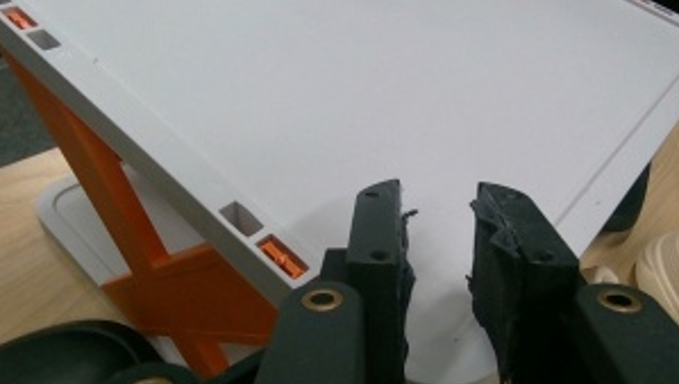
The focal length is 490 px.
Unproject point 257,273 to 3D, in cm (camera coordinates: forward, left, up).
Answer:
(9.5, 1.5, -1.6)

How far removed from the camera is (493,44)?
0.617 feet

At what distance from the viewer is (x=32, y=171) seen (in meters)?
0.336

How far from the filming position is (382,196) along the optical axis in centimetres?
9.3

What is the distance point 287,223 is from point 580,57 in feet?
0.492

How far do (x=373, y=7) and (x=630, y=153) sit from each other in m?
0.108

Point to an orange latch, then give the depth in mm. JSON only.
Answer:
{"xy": [282, 257], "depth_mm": 93}

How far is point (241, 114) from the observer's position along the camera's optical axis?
13.2 cm

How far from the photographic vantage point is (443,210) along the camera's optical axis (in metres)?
0.115

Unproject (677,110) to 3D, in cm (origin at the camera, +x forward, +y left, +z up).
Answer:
(16.8, -12.3, 3.0)

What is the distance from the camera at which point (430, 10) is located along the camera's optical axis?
199 mm

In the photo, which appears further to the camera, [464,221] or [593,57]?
[593,57]

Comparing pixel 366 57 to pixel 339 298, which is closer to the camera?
pixel 339 298

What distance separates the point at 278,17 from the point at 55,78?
0.073 m

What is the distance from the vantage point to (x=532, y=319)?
7.3cm

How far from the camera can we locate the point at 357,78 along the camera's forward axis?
0.528ft

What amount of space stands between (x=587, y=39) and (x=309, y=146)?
144 mm
